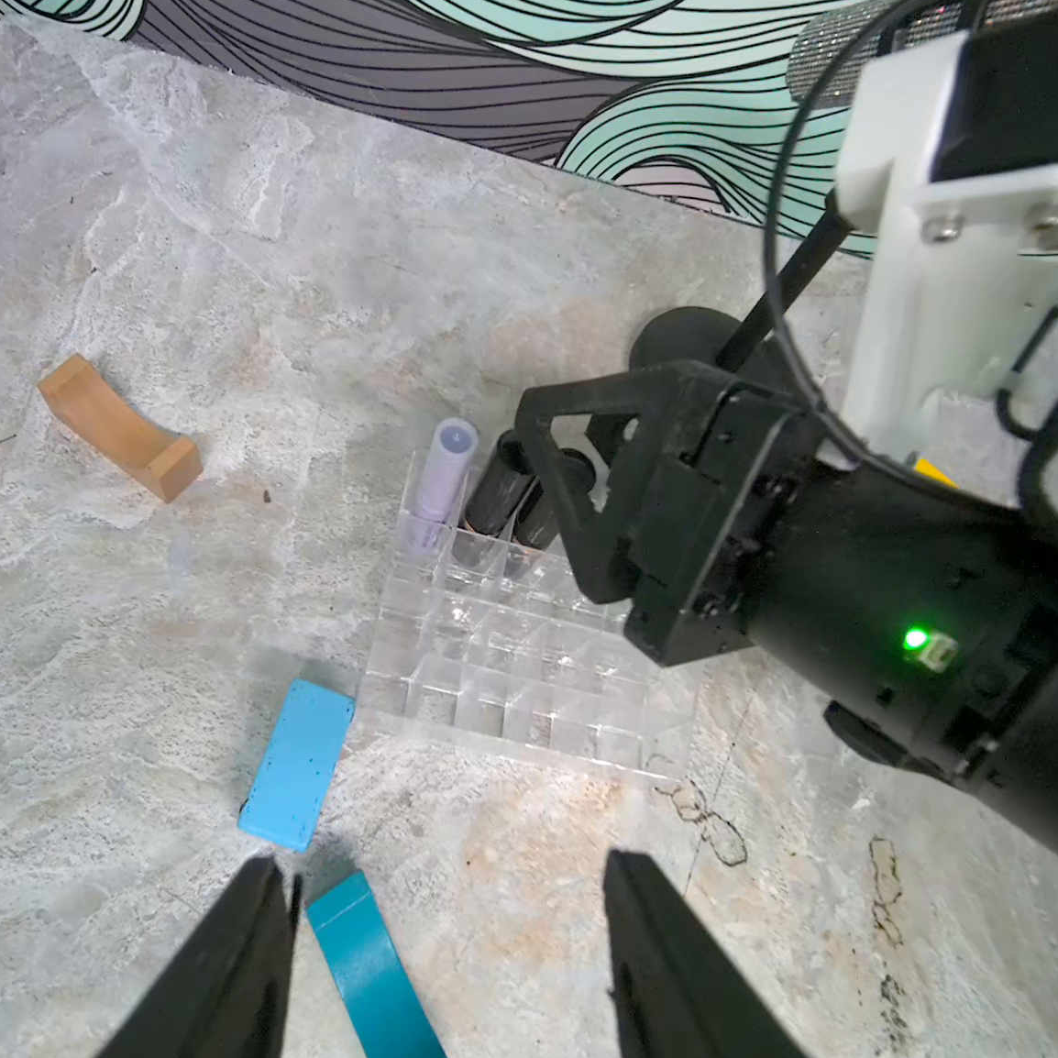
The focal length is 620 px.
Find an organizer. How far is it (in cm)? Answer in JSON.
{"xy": [517, 661], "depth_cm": 30.9}
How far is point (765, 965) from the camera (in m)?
0.279
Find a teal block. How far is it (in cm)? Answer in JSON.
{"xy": [367, 975], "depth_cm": 23.5}
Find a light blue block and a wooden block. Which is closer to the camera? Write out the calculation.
Light blue block: pixel (299, 763), depth ≈ 24.4 cm
Wooden block: pixel (125, 428), depth ≈ 30.5 cm
Compare the depths: 24.4 < 30.5
Answer: light blue block
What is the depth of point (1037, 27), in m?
0.140
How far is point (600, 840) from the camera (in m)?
0.286
